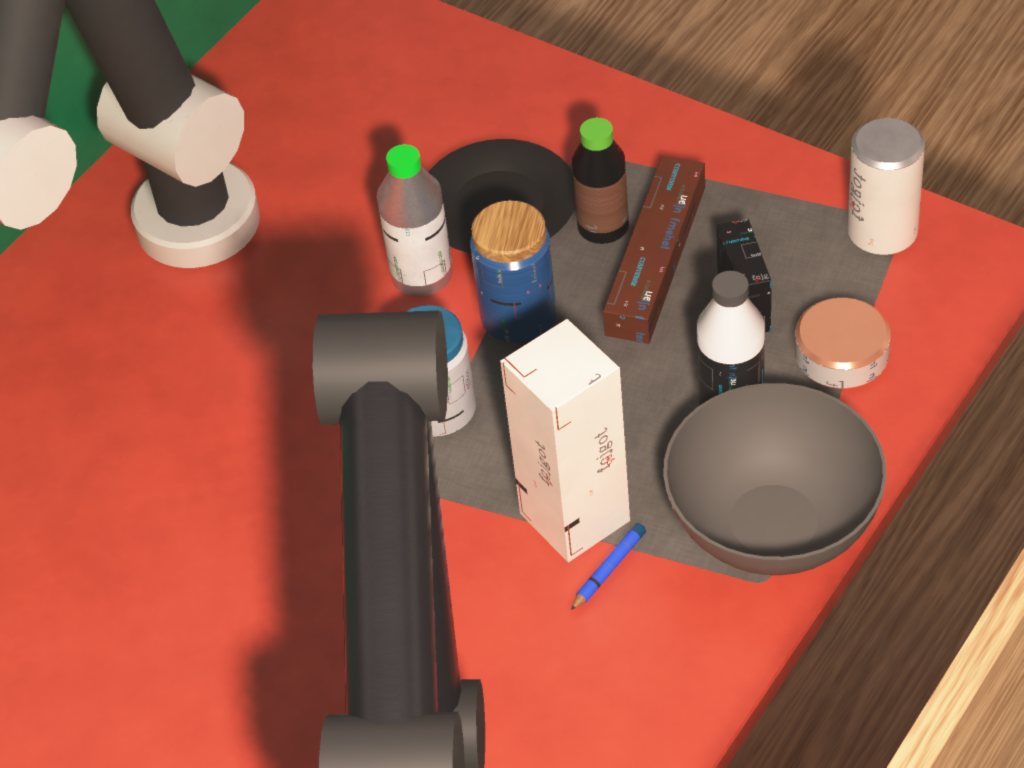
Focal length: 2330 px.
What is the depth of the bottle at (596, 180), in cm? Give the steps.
Real span ≈ 4.8 cm
Edges: (574, 182), (625, 179)
Apparent span = √((625 − 574)² + (182 − 179)²) = 51 px
Depth = focal length × real span ÷ apparent span = 2330 × 4.8 ÷ 51 = 219.3 cm
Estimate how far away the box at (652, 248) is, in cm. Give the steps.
Real span ≈ 4.9 cm
Edges: (630, 240), (679, 258)
Apparent span = √((679 − 630)² + (258 − 240)²) = 52 px
Depth = focal length × real span ÷ apparent span = 2330 × 4.9 ÷ 52 = 219.6 cm
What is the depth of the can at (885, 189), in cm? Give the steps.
Real span ≈ 13.2 cm
Edges: (882, 254), (889, 118)
Apparent span = √((889 − 882)² + (254 − 118)²) = 136 px
Depth = focal length × real span ÷ apparent span = 2330 × 13.2 ÷ 136 = 226.1 cm
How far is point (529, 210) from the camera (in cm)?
209.4
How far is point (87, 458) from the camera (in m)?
2.115
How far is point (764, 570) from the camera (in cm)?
191.4
